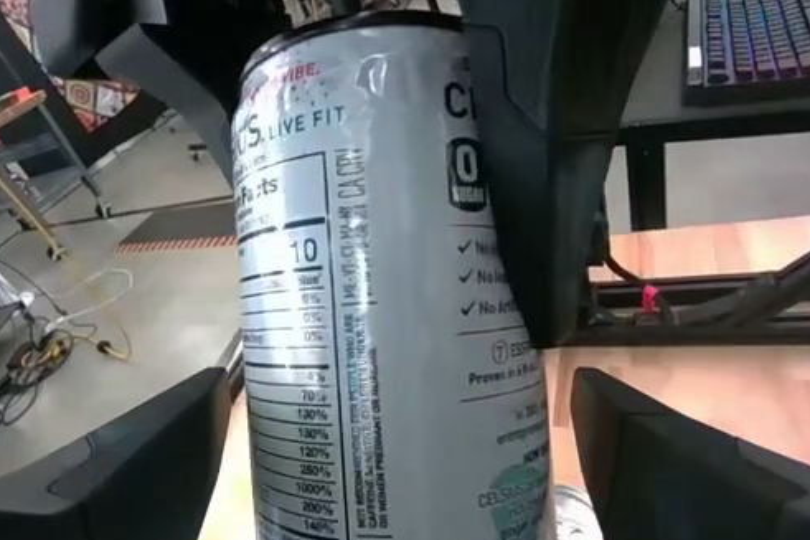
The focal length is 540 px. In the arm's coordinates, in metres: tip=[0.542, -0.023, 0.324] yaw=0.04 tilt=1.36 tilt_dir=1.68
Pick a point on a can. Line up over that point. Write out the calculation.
Can: at (398, 392)
Going straight down, the gripper lands at: (392, 392)
Offset right in the image ~ 0.005 m
Offset up in the image ~ -0.020 m
Image right, in the arm's axes = (cos(yaw), sin(yaw)) = (cos(0.04), sin(0.04)) = (0.999, 0.040)
Image up, in the arm's axes = (-sin(yaw), cos(yaw)) = (-0.040, 0.999)
Move = offset right * image right + offset up * image up = 0.005 * (0.999, 0.040) + (-0.020) * (-0.040, 0.999) = (0.006, -0.020) m
Target = tip + move = (0.542, -0.023) + (0.006, -0.020) = (0.548, -0.043) m
Length of the move = sqrt(0.006**2 + (-0.020)**2) = 0.021 m
Lined up already (within 0.02 m)? 0.021 >= 0.02, so no
